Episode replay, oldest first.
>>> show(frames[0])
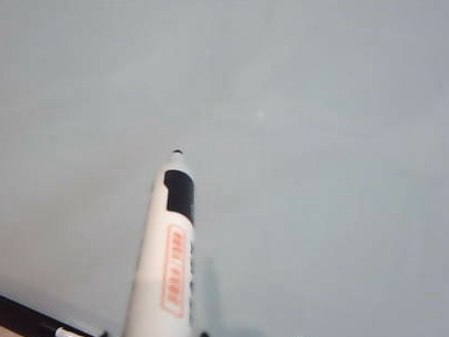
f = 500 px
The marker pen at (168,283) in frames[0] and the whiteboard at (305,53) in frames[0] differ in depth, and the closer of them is the marker pen.
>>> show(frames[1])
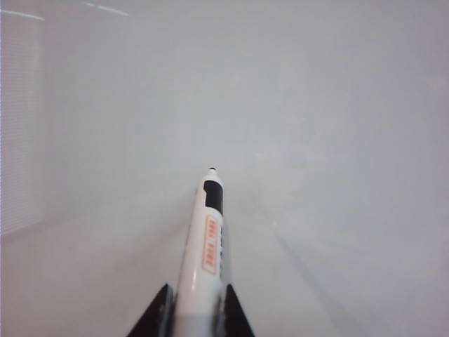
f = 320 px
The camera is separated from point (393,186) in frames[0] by 39.8 cm.
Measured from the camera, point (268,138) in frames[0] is 42.4 cm away.
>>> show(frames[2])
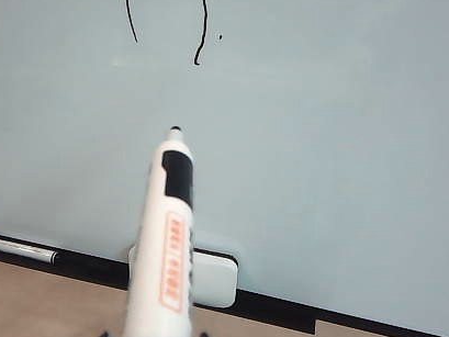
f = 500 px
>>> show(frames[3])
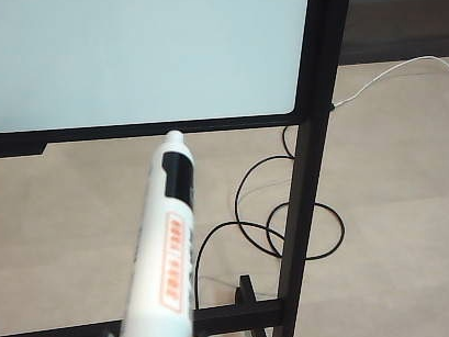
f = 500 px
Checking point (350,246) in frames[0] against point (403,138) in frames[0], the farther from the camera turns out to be point (350,246) in frames[0].
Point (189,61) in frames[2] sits 48.6 cm from the camera.
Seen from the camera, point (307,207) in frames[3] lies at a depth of 65.0 cm.
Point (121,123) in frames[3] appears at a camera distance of 53.3 cm.
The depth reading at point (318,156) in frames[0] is 41.3 cm.
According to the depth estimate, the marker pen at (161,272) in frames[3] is 11.1 cm from the camera.
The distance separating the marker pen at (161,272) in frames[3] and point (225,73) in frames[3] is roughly 42.8 cm.
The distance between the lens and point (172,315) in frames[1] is 8.4 cm.
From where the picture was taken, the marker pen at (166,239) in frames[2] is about 12.2 cm away.
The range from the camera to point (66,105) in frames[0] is 50.5 cm.
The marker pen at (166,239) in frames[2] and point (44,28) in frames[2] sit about 45.3 cm from each other.
